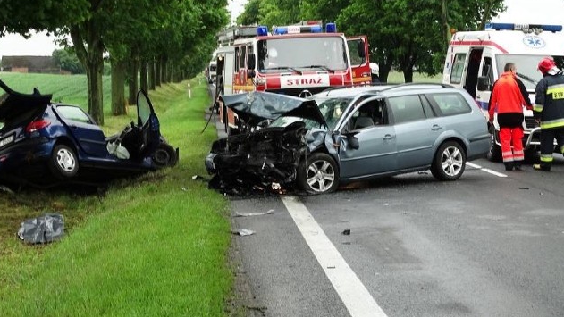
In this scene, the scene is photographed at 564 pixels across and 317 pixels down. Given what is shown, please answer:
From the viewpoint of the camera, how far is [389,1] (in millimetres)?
46702

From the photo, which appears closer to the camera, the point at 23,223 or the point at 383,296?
the point at 383,296

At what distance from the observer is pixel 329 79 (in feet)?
60.3

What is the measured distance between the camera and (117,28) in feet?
88.4

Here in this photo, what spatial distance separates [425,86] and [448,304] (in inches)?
317

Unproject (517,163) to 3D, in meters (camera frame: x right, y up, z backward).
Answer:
(4.26, -0.10, -15.47)

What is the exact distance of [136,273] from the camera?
7.15 metres

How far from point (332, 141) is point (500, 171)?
4.16 m

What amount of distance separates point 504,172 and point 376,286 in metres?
8.68

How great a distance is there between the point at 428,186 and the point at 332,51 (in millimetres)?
6106

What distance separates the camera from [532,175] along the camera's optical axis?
47.8ft

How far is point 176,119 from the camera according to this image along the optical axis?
33.1 metres

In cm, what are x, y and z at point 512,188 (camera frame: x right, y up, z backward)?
(349, -46, -1295)

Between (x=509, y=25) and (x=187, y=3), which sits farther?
(x=187, y=3)

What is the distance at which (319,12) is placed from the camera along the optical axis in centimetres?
5467

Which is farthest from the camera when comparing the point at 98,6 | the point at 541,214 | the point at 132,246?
the point at 98,6

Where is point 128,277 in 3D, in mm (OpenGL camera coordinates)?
(-1251, -968, -7041)

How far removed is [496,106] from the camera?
51.7 feet

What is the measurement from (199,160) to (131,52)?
23.2 meters

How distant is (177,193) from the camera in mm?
12448

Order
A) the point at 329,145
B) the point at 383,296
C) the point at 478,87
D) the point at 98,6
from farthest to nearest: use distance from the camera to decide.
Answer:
the point at 98,6
the point at 478,87
the point at 329,145
the point at 383,296

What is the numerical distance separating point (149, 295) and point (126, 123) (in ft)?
83.3
